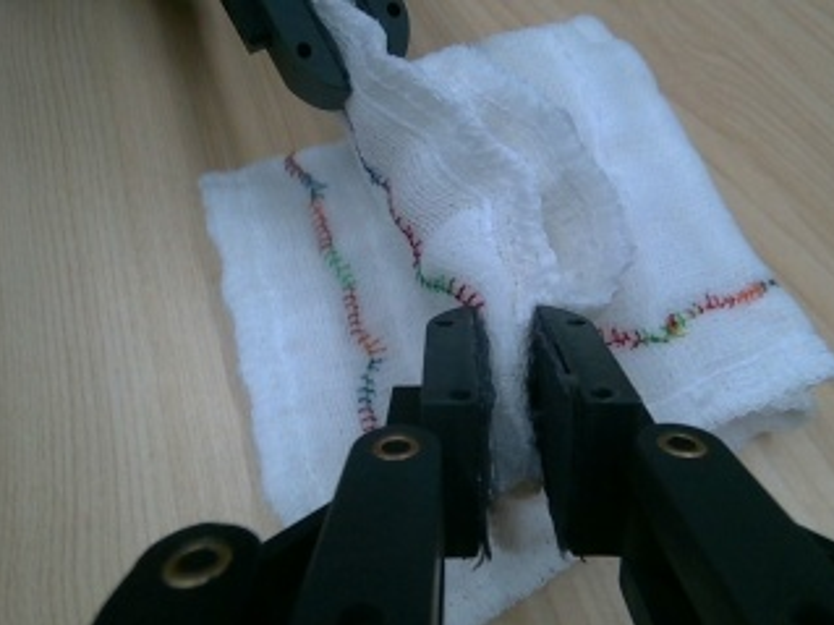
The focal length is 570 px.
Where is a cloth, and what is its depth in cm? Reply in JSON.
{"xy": [508, 194], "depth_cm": 11.0}
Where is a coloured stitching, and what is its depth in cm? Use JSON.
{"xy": [369, 343], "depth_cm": 15.3}
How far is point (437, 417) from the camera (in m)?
0.07
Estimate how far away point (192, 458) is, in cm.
13.9
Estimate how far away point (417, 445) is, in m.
0.07
